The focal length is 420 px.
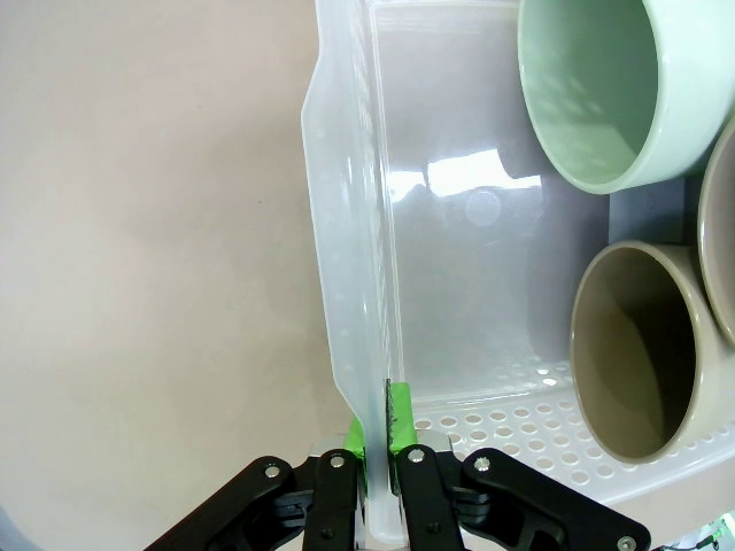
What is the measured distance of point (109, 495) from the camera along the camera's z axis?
24.2 cm

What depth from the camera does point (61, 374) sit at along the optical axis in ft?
0.691

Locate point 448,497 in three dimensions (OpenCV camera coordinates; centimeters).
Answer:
(1.9, 5.0, 8.7)

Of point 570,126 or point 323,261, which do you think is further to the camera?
point 570,126

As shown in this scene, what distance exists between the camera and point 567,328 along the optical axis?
189mm

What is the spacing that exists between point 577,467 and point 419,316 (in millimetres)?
98

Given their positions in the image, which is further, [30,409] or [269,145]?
[30,409]

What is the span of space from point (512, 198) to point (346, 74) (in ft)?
0.357

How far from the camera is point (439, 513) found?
0.078 metres

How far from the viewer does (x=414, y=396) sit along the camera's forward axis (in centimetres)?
19.9

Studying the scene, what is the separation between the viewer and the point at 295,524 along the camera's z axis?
9.3 centimetres

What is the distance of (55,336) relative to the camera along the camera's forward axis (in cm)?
20.3

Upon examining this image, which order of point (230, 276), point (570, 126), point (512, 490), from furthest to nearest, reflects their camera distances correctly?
1. point (230, 276)
2. point (570, 126)
3. point (512, 490)

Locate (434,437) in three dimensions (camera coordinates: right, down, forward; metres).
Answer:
(0.019, 0.044, 0.112)

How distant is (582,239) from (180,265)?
0.190m

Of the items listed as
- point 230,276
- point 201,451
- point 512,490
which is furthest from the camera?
point 201,451

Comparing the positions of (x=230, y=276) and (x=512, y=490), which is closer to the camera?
(x=512, y=490)

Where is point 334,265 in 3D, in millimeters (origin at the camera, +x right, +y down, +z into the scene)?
(-7, -4, 96)

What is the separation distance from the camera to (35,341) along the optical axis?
20.5cm

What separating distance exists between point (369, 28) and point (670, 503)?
1.230 ft

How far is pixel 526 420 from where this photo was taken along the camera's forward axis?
17.5cm

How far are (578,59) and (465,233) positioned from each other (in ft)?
0.302

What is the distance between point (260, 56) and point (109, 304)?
0.147m
